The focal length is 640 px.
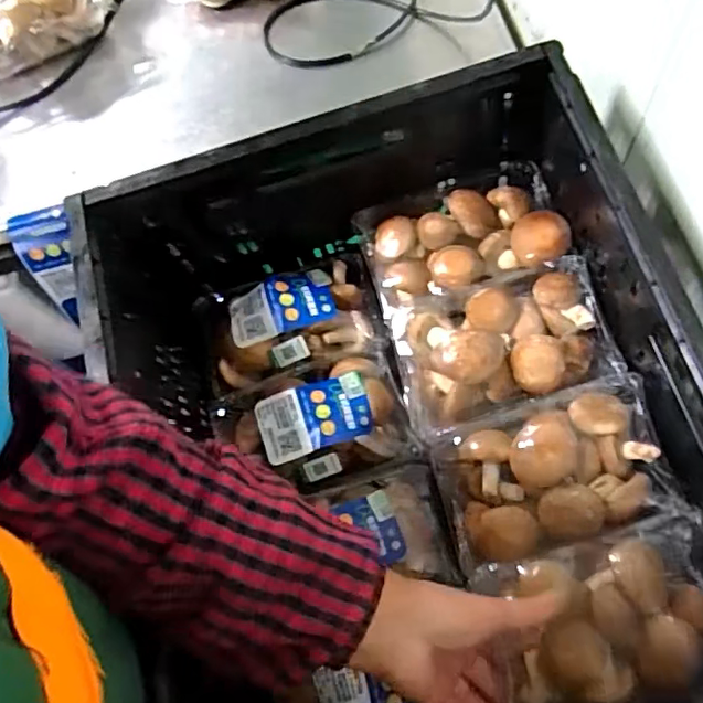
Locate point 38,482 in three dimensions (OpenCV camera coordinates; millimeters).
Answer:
(-136, 58, 297)

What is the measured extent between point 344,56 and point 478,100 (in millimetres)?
242

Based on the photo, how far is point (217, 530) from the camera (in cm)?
34.2

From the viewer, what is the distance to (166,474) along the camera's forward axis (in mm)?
338

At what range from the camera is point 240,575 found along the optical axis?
1.131ft

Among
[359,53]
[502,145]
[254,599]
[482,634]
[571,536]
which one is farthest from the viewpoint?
[359,53]

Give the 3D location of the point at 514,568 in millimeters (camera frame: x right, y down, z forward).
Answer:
(122, 161, 461)

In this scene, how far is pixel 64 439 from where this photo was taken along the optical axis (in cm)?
30.7

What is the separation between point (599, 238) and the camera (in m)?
0.489

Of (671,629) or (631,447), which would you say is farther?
(631,447)

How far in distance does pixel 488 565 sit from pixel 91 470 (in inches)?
11.35

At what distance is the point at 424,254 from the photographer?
1.866 feet

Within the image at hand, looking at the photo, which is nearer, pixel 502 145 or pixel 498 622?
pixel 498 622

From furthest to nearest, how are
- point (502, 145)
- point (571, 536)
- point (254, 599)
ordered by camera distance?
point (502, 145) → point (571, 536) → point (254, 599)

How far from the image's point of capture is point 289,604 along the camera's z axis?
0.351 metres

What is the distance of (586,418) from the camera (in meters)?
0.465

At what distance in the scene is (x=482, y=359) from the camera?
491mm

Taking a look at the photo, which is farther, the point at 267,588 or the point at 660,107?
the point at 660,107

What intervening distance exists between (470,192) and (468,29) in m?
0.226

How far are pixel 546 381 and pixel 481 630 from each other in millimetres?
196

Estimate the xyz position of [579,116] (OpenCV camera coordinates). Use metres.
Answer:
(0.170, -0.174, 0.458)

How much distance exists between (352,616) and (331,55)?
0.567m

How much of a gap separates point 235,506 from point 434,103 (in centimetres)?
33.9
